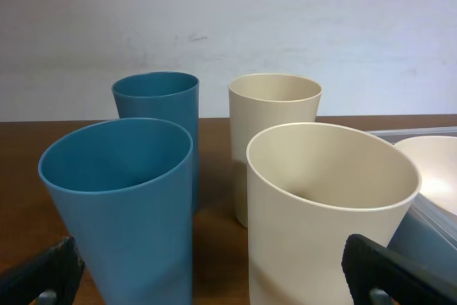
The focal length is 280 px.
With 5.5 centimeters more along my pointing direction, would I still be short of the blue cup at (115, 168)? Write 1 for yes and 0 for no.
1
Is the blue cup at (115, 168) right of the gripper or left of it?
Left.
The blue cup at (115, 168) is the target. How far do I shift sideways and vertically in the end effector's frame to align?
7.5 centimeters to the left and 3.0 centimeters down.
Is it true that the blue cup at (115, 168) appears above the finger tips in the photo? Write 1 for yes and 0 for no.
1.
